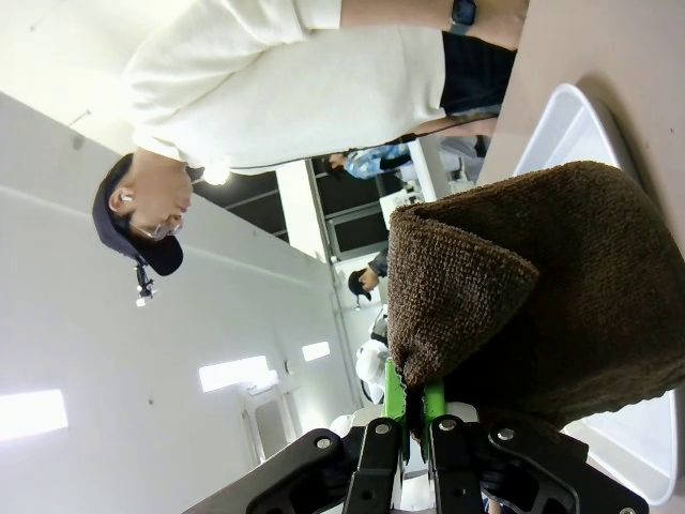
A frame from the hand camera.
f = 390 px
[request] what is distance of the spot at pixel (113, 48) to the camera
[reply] Looks like 246.5 centimeters.
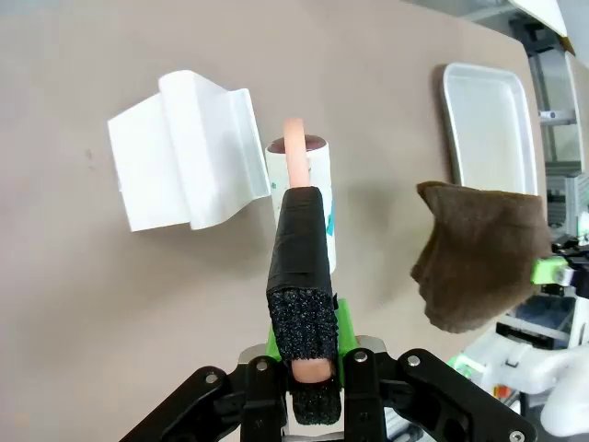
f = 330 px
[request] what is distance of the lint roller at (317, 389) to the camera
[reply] Looks like 10.8 centimeters.
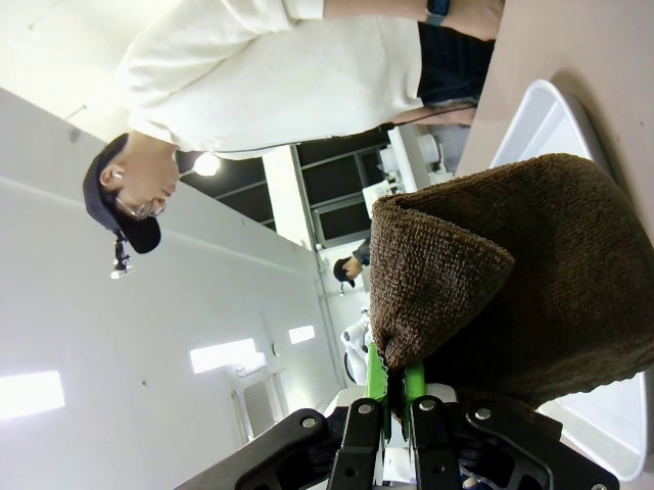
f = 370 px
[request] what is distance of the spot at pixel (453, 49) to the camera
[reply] Looks like 55.8 centimeters.
